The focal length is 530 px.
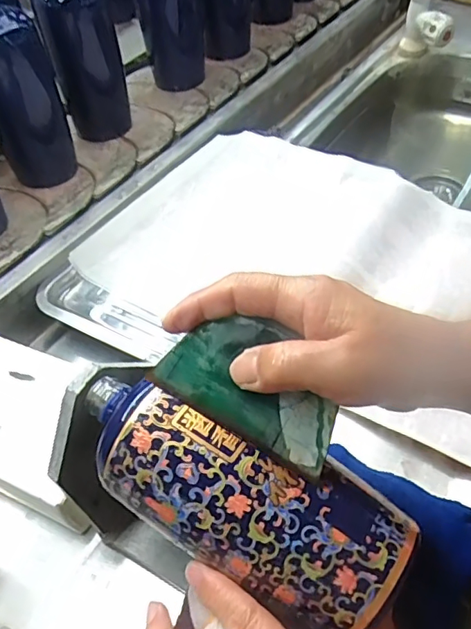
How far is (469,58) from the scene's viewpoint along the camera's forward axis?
2.845 feet

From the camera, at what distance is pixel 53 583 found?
0.354m

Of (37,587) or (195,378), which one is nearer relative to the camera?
(195,378)

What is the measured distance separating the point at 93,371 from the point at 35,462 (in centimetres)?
11.4

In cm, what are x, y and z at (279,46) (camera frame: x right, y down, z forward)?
(7.1, -41.7, 89.8)

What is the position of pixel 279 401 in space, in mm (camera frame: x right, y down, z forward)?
(21, 42, 251)

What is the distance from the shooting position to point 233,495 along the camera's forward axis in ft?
0.785

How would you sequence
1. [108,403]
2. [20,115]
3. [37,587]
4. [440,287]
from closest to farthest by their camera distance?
[108,403], [37,587], [440,287], [20,115]

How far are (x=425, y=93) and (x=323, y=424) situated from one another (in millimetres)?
820

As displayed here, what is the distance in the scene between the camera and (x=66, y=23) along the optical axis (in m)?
0.656

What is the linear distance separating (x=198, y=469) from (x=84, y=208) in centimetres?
44.8

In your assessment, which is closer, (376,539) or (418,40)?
(376,539)

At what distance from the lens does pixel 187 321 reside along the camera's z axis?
0.864 ft

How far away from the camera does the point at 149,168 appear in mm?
659

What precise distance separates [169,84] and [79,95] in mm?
184

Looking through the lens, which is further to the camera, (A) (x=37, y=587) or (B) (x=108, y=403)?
(A) (x=37, y=587)

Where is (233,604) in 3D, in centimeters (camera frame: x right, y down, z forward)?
(-0.1, 13.6, 23.3)

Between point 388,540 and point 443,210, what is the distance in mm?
422

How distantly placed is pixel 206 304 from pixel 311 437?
0.268 ft

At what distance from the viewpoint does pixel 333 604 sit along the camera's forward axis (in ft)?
0.739

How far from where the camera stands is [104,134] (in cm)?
73.9

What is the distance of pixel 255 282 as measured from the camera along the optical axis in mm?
254

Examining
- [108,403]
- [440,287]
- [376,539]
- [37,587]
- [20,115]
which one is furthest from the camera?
[20,115]
